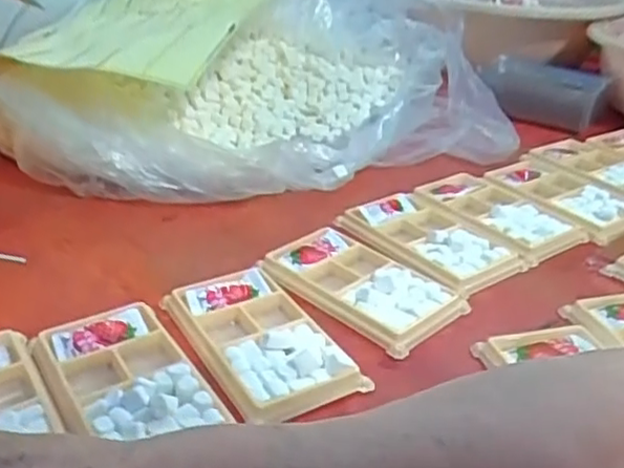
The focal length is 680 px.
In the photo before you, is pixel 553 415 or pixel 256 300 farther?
pixel 256 300

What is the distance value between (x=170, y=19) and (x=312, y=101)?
0.174 metres

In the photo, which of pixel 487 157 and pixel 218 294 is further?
pixel 487 157

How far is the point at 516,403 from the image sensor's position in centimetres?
23.5

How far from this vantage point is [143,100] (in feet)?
2.024

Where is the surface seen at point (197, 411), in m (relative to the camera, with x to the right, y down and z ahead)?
(-0.061, 0.095, 0.358)

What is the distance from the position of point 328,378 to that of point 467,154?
360mm

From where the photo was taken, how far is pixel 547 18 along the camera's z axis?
2.805ft

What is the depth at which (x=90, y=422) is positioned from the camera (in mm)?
345

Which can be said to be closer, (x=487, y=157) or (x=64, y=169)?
(x=64, y=169)

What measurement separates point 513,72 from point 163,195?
1.637 feet

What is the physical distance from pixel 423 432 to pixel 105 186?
15.95 inches

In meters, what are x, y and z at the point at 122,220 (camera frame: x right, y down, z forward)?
(-0.154, -0.011, 0.543)

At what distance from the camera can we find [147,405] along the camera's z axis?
1.163ft

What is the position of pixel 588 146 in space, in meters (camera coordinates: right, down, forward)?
(0.295, -0.093, 0.737)

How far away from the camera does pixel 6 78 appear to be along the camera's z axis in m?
0.553

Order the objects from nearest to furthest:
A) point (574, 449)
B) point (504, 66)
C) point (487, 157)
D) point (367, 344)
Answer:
point (574, 449) < point (367, 344) < point (487, 157) < point (504, 66)

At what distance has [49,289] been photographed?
1.551 feet

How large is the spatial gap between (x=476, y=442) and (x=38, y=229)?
411mm

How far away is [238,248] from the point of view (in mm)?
540

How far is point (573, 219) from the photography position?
58.1 cm

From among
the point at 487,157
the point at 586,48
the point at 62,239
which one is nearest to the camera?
the point at 62,239

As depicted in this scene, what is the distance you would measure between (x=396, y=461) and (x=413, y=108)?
1.837 feet
